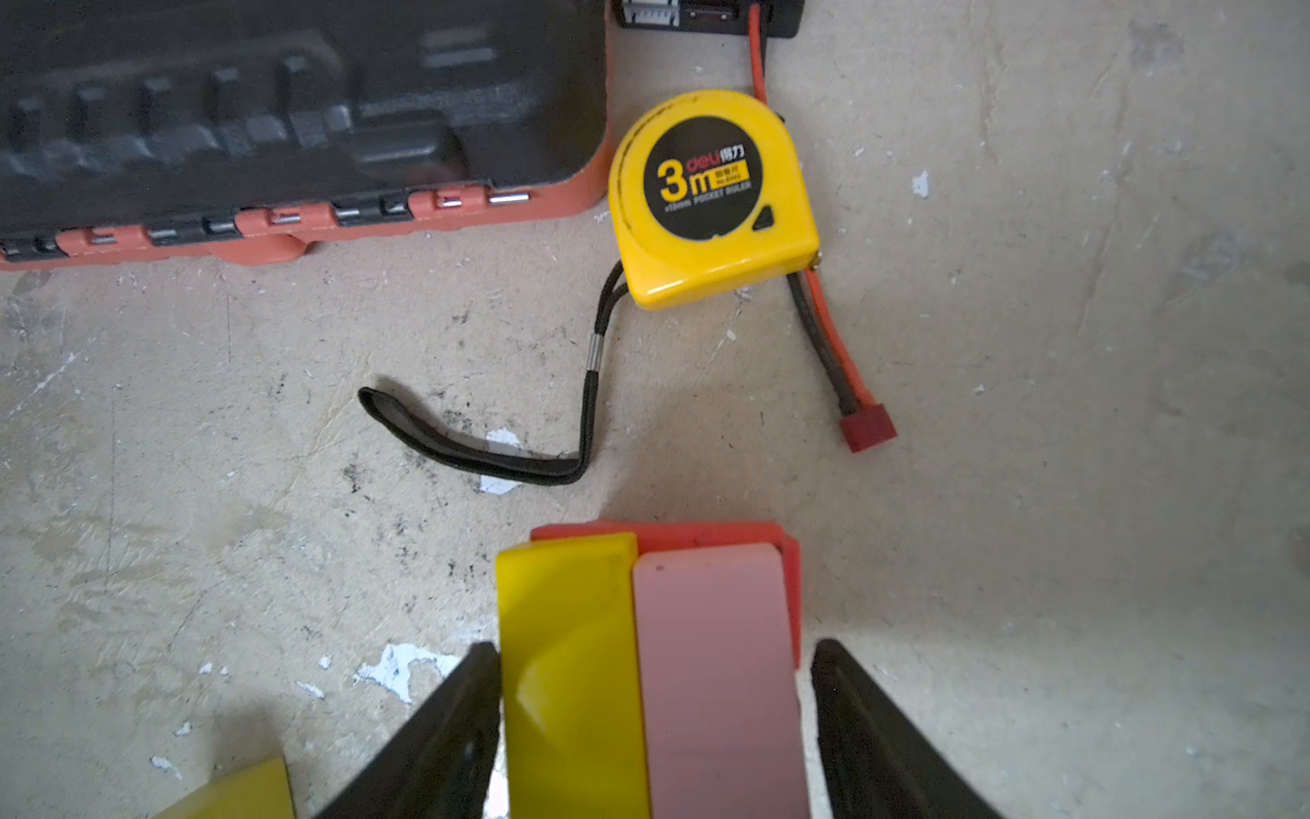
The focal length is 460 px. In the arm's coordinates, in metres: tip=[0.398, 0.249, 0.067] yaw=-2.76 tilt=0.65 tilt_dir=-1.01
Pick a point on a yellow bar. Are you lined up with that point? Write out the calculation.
Yellow bar: at (567, 639)
Spot straight below the gripper: (649, 669)
Gap right in the picture ~ -0.015 m
Gap up in the picture ~ 0.006 m
Picture right, in the arm's axes = (cos(yaw), sin(yaw)) = (cos(-2.76), sin(-2.76)) = (-0.928, -0.372)
Picture up, in the arm's axes = (-sin(yaw), cos(yaw)) = (0.372, -0.928)
Move = gap right * picture right + gap up * picture up = -0.015 * (-0.928, -0.372) + 0.006 * (0.372, -0.928) = (0.016, 0.000) m
Goal = tip + move = (0.398, 0.249) + (0.016, 0.000) = (0.414, 0.249) m
Distance to move = sqrt(0.016**2 + 0.000**2) = 0.016 m
Lined up (within 0.02 m)? 0.016 < 0.02, so yes
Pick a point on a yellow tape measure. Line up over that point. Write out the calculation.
Yellow tape measure: at (708, 198)
Spot straight below the gripper: (649, 669)
Gap right in the picture ~ 0.015 m
Gap up in the picture ~ 0.112 m
Picture right, in the arm's axes = (cos(yaw), sin(yaw)) = (cos(-2.76), sin(-2.76)) = (-0.928, -0.372)
Picture up, in the arm's axes = (-sin(yaw), cos(yaw)) = (0.372, -0.928)
Move = gap right * picture right + gap up * picture up = 0.015 * (-0.928, -0.372) + 0.112 * (0.372, -0.928) = (0.028, -0.110) m
Goal = tip + move = (0.398, 0.249) + (0.028, -0.110) = (0.426, 0.139) m
Distance to move = sqrt(0.028**2 + (-0.110)**2) = 0.114 m
Lined up already (within 0.02 m)? 0.114 >= 0.02, so no
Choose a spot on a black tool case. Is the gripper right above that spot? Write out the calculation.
Black tool case: at (284, 128)
Spot straight below the gripper: (649, 669)
Gap right in the picture ~ -0.094 m
Gap up in the picture ~ 0.120 m
Picture right, in the arm's axes = (cos(yaw), sin(yaw)) = (cos(-2.76), sin(-2.76)) = (-0.928, -0.372)
Picture up, in the arm's axes = (-sin(yaw), cos(yaw)) = (0.372, -0.928)
Move = gap right * picture right + gap up * picture up = -0.094 * (-0.928, -0.372) + 0.120 * (0.372, -0.928) = (0.132, -0.076) m
Goal = tip + move = (0.398, 0.249) + (0.132, -0.076) = (0.530, 0.173) m
Distance to move = sqrt(0.132**2 + (-0.076)**2) = 0.152 m
Lined up (within 0.02 m)? 0.152 >= 0.02, so no
